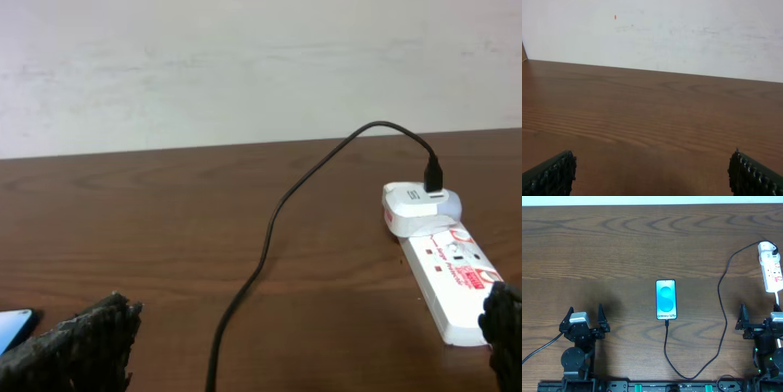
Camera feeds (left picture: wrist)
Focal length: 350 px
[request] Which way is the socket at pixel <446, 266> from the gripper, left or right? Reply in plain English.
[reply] Right, I think.
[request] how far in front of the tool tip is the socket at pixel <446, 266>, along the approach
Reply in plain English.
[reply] 7.1 inches from the fingertips.
